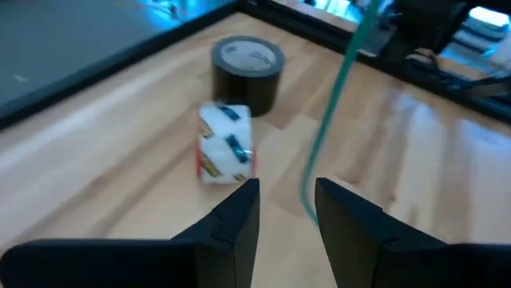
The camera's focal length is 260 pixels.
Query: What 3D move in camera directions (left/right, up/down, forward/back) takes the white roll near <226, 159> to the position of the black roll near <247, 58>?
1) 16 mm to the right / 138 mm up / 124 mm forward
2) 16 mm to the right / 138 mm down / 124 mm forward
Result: 1
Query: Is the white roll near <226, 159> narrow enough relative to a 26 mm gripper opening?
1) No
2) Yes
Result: 1
